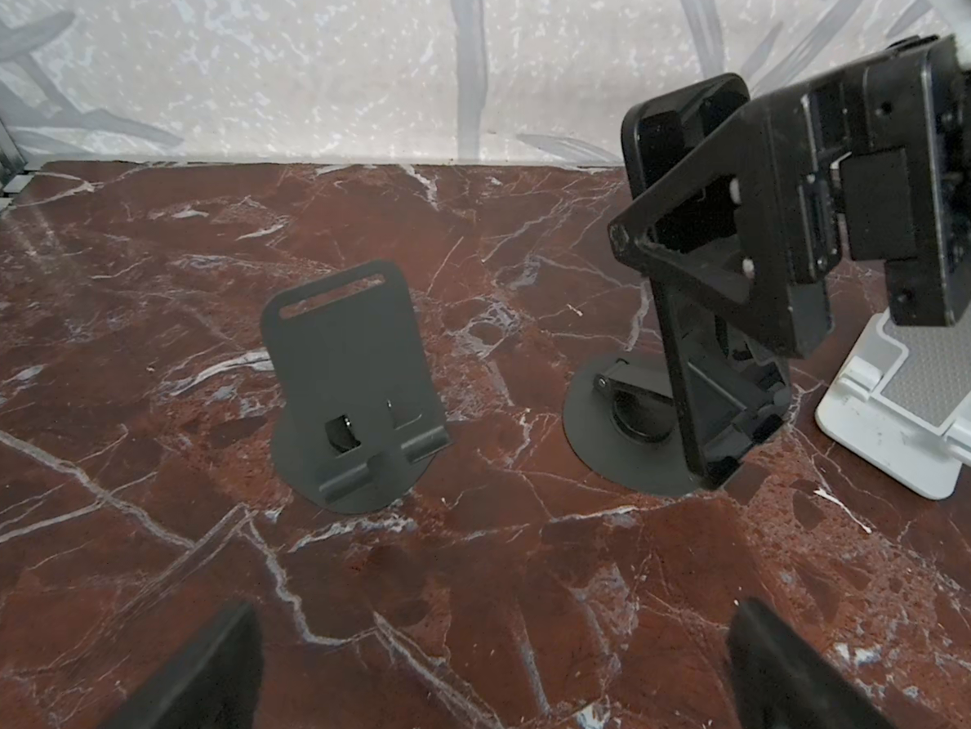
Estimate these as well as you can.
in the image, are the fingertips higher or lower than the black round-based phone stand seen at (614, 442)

lower

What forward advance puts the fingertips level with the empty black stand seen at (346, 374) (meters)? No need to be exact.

0.13 meters

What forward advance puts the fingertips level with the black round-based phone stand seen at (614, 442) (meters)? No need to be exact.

0.16 meters

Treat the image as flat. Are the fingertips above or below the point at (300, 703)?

above

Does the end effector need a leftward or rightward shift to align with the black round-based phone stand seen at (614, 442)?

right

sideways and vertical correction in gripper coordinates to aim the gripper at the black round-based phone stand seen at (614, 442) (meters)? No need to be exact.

0.06 meters to the right; 0.09 meters down

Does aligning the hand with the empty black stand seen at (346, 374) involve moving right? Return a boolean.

false

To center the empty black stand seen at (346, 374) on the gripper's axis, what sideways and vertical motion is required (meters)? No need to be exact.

0.06 meters to the left; 0.03 meters down

